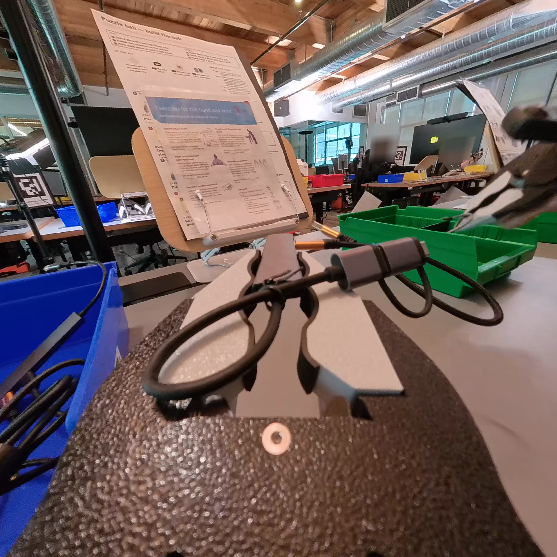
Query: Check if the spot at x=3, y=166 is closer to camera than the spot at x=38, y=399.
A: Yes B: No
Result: B: No
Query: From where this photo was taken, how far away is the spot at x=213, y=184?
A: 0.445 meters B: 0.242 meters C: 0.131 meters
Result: A: 0.445 meters
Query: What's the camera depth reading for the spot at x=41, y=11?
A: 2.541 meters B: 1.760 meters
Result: A: 2.541 meters
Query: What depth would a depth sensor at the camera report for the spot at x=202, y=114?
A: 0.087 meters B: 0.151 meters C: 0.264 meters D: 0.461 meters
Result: D: 0.461 meters
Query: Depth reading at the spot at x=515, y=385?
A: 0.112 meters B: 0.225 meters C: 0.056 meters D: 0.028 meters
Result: B: 0.225 meters
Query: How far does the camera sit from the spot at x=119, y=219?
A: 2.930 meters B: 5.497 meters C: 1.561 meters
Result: C: 1.561 meters
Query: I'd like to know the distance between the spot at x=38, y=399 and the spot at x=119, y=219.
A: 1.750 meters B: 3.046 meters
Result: A: 1.750 meters
